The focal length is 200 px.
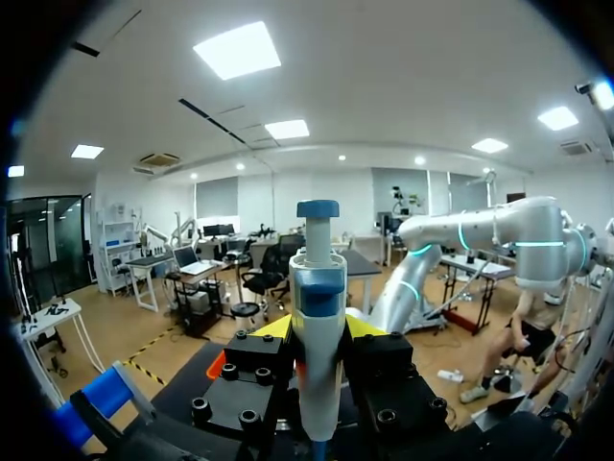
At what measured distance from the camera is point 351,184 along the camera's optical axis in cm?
509.8

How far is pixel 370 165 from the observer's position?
4827 mm

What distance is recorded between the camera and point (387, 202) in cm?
509.5

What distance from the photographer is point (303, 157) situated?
415.2 centimetres

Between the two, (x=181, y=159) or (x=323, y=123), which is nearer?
(x=323, y=123)

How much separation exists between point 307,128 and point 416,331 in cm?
314.9

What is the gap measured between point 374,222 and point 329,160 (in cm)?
195.6

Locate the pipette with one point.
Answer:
(318,317)

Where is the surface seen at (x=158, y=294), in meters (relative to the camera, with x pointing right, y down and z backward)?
(-2.945, 1.011, -2.864)

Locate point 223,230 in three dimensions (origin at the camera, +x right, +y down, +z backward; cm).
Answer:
(-263.6, -28.5, -531.9)

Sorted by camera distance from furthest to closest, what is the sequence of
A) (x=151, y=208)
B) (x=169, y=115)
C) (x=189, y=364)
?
(x=151, y=208)
(x=169, y=115)
(x=189, y=364)

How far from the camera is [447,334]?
1692 millimetres

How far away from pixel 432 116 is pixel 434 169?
3.19 m

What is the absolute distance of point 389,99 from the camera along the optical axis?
185.5cm

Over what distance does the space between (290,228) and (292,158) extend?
173.8 centimetres

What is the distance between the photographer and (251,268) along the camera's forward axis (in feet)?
13.18

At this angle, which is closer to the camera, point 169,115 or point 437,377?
point 437,377

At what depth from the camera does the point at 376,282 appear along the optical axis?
363.6cm
